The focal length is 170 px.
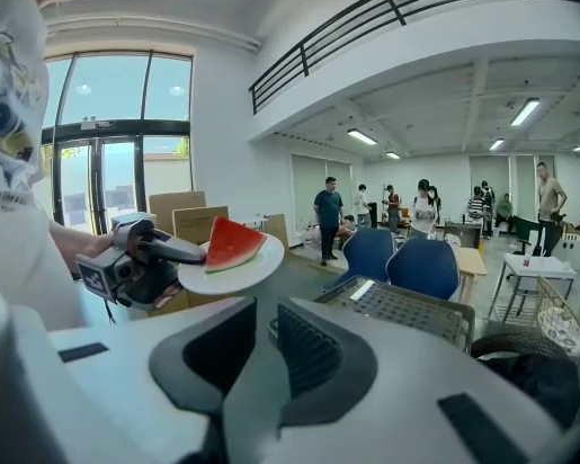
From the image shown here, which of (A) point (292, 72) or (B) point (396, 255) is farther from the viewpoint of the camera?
(A) point (292, 72)

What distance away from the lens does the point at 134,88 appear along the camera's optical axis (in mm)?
1742

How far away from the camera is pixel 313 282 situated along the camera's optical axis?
2502 mm

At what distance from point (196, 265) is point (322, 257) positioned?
3.450 m

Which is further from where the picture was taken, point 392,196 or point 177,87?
point 392,196

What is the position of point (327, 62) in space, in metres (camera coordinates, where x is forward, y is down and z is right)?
(1.740, -2.373, 0.607)

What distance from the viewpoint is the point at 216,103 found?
2.698 meters

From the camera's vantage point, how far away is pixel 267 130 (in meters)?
2.807

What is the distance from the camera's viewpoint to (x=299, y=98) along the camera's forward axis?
206.2 centimetres

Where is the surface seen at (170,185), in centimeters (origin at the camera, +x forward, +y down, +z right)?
(266.2, -85.2, -223.8)

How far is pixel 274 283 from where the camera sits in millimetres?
2458

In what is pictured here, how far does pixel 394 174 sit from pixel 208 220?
6196mm

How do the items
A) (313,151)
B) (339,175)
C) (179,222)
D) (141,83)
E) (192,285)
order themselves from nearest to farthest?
(192,285) → (179,222) → (141,83) → (313,151) → (339,175)

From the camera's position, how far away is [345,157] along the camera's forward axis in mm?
5546

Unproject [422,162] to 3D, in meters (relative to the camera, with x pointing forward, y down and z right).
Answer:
(4.639, -2.139, 4.428)

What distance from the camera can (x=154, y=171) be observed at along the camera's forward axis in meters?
2.434

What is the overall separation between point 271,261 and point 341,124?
3941mm

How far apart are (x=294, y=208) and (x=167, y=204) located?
3.100 metres

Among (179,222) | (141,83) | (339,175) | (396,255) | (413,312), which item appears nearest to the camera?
(413,312)

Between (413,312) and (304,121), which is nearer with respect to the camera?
(413,312)

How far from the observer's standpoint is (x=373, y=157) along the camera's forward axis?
5789mm

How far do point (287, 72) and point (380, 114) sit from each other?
1847 mm

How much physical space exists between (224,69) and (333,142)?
3.438 metres
